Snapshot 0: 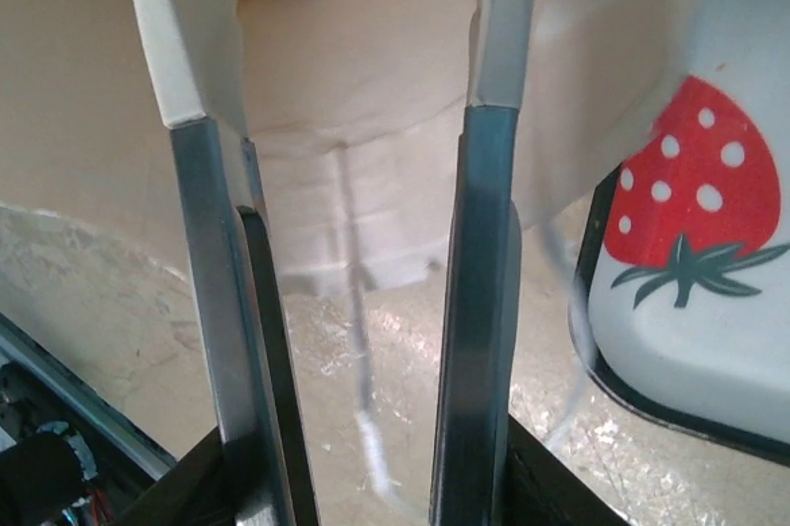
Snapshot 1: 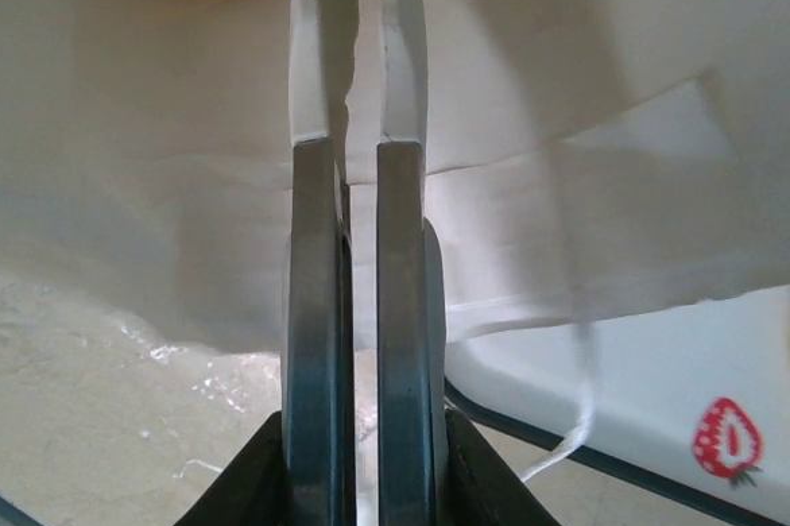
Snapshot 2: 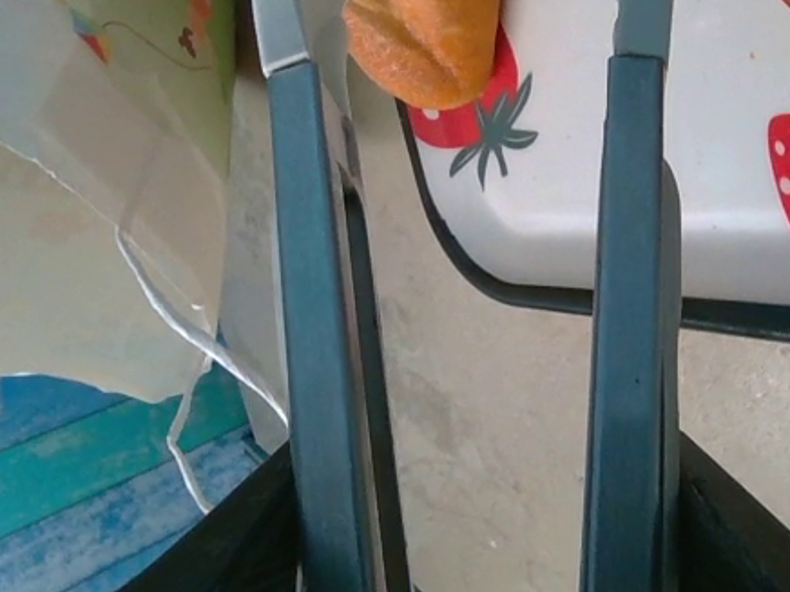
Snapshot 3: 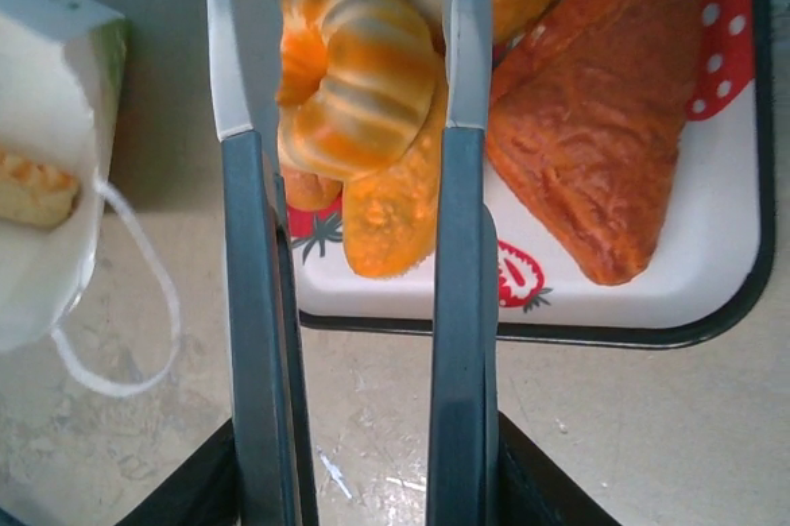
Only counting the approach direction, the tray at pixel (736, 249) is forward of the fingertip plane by 0.123 m.
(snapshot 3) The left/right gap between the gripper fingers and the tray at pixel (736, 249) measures 0.151 m to the right.
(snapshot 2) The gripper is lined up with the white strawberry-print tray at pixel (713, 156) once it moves 0.058 m to the right and 0.004 m up.
